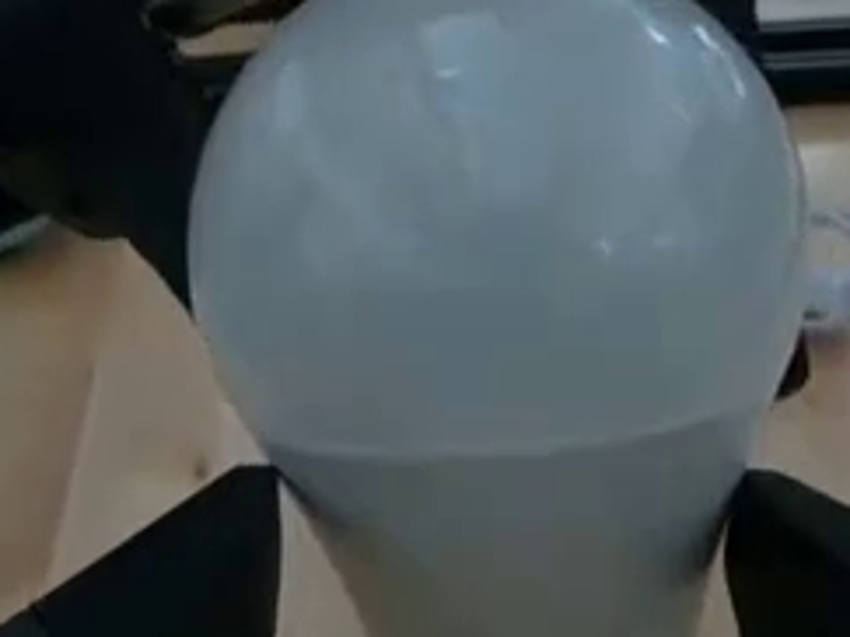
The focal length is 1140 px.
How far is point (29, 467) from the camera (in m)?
0.336
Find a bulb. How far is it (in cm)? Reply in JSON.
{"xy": [494, 253], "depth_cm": 8.3}
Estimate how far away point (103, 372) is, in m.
0.378
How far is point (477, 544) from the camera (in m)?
0.094
